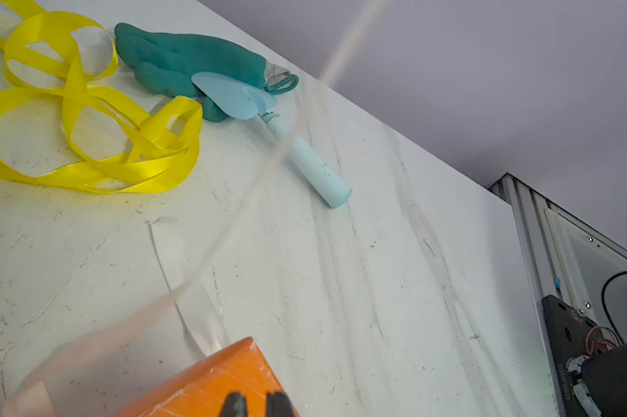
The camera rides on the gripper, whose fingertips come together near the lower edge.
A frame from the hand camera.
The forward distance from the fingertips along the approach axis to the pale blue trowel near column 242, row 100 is 0.322 meters.
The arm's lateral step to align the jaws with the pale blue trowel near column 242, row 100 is 0.020 meters left.
